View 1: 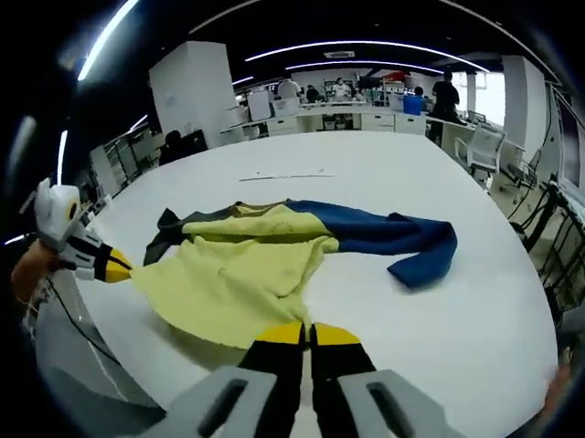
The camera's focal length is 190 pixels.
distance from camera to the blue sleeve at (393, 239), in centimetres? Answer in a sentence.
That's 27.1 cm.
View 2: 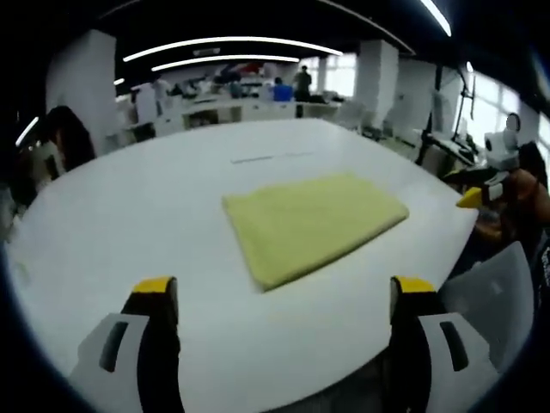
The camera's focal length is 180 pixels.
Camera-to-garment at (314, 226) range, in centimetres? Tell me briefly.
Looks like 32.0 cm.
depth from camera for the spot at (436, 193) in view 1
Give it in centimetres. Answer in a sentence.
It's roughly 36.6 cm from the lens.
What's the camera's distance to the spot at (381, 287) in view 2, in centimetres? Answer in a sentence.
I'd estimate 21.6 cm.
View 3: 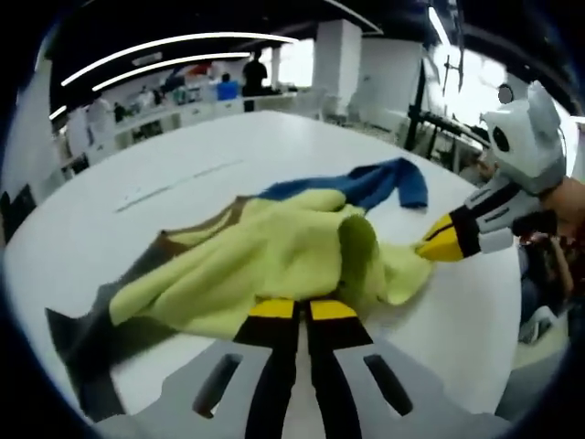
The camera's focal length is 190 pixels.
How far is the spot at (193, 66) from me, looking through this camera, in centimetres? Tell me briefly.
About 381.8 cm from the camera.
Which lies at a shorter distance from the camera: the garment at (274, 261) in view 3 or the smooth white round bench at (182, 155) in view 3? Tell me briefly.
The garment, it seems.
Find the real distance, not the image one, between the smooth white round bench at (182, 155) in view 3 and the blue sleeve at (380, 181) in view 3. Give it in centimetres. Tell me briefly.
46.9 cm
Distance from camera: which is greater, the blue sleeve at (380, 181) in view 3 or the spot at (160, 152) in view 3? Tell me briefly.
the spot at (160, 152) in view 3
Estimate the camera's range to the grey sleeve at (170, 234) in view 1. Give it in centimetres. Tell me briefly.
37.3 cm or so.
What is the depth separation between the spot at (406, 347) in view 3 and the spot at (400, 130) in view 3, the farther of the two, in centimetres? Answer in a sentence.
That's about 152.9 cm.
